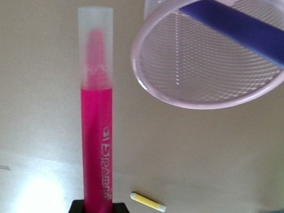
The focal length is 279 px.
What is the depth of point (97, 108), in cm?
12.5
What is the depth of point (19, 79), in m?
0.339
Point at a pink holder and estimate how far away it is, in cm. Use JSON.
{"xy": [142, 69], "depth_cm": 16.1}
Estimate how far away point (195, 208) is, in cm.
72.9
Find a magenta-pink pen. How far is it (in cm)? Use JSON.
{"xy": [96, 130], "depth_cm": 12.8}
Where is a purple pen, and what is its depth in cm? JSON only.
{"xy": [249, 29], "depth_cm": 13.1}
